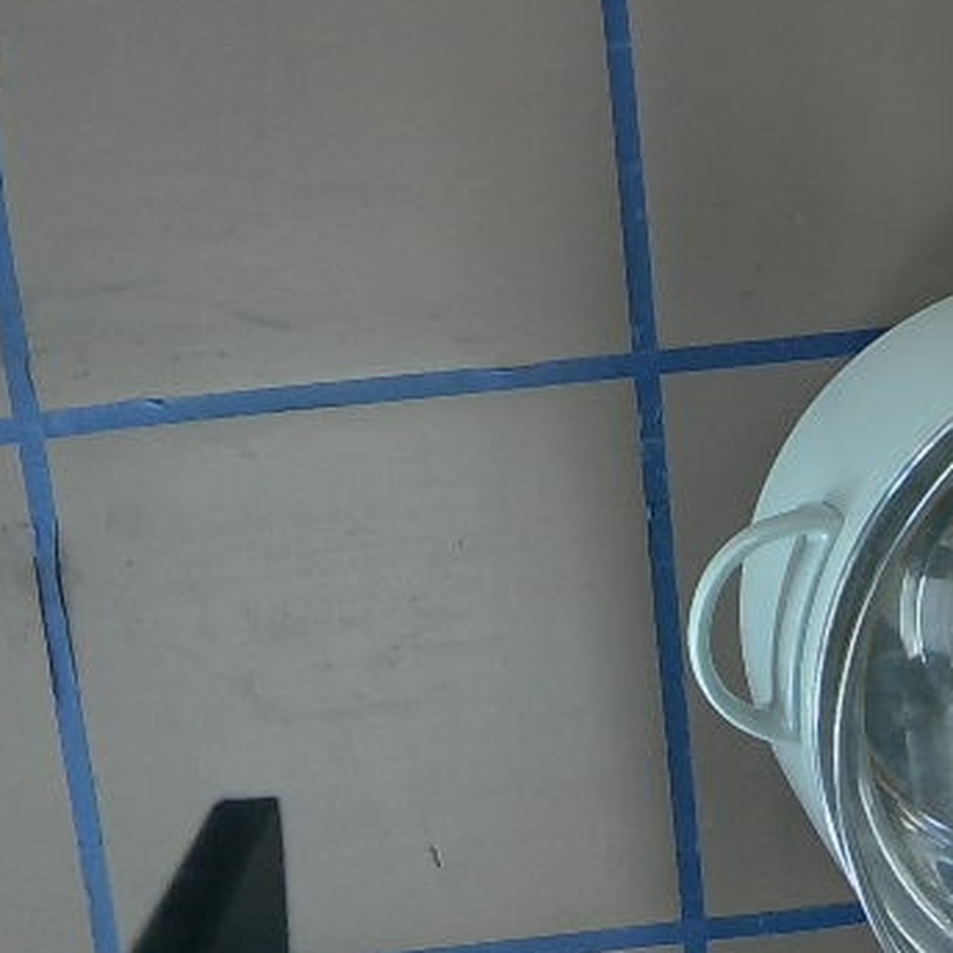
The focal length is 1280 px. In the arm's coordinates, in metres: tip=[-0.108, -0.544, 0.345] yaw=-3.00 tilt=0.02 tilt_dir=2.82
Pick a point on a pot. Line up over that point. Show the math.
Pot: at (890, 522)
Spot straight below the gripper: (577, 407)
Error right in the image ≈ 0.086 m
Error up in the image ≈ -0.014 m
Image right, in the arm's axes = (cos(yaw), sin(yaw)) = (cos(-3.00), sin(-3.00)) = (-0.990, -0.141)
Image up, in the arm's axes = (-sin(yaw), cos(yaw)) = (0.141, -0.990)
Move = error right * image right + error up * image up = 0.086 * (-0.990, -0.141) + (-0.014) * (0.141, -0.990) = (-0.087, 0.002) m
Goal = tip + move = (-0.108, -0.544) + (-0.087, 0.002) = (-0.195, -0.542) m
Distance to move = sqrt((-0.087)^2 + 0.002^2) = 0.087 m
Lined up before moving (within 0.02 m)? 0.087 >= 0.02, so no
